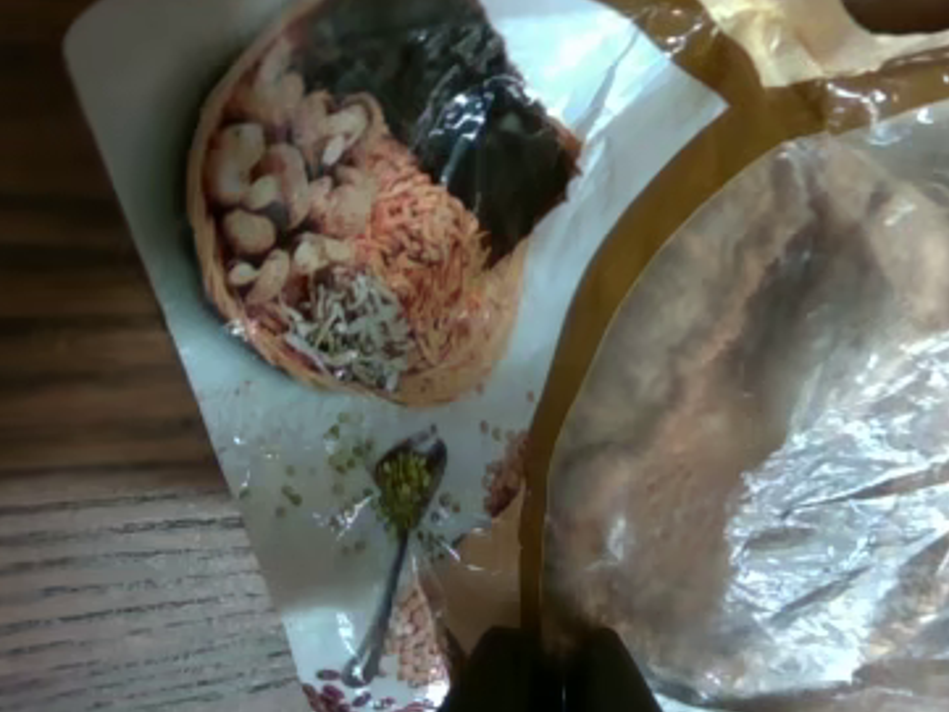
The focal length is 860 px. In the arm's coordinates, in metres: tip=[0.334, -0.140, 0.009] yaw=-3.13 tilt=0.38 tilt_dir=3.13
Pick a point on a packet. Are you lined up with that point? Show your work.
Packet: at (782, 340)
Going straight down, the gripper lands at: (486, 593)
Gap right in the image ~ 0.041 m
Gap up in the image ~ 0.028 m
Image right, in the arm's axes = (cos(yaw), sin(yaw)) = (cos(-3.13), sin(-3.13)) = (-1.000, -0.012)
Image up, in the arm's axes = (-sin(yaw), cos(yaw)) = (0.012, -1.000)
Move = gap right * image right + gap up * image up = 0.041 * (-1.000, -0.012) + 0.028 * (0.012, -1.000) = (-0.041, -0.028) m
Goal = tip + move = (0.334, -0.140) + (-0.041, -0.028) = (0.293, -0.168) m
Distance to move = sqrt((-0.041)**2 + (-0.028)**2) = 0.050 m
Lined up (within 0.02 m)? 0.050 >= 0.02, so no
